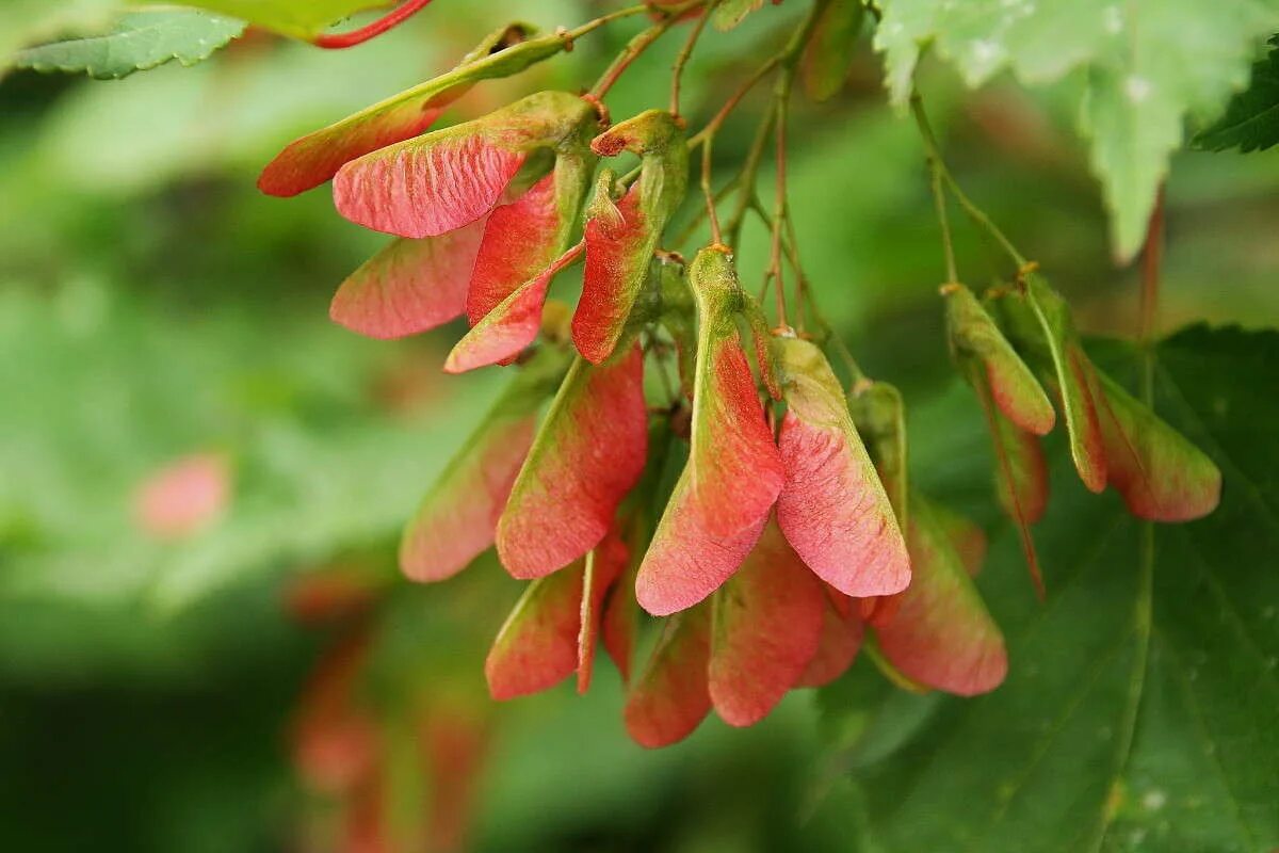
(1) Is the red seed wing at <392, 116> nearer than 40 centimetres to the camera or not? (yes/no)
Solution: yes
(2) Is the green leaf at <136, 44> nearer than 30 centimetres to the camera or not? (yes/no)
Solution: yes
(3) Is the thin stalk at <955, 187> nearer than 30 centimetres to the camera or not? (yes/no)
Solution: yes
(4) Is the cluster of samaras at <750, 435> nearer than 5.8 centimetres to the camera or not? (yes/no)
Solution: no
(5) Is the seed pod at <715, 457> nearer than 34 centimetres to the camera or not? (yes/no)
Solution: yes
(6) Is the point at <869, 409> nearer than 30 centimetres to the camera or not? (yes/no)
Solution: yes
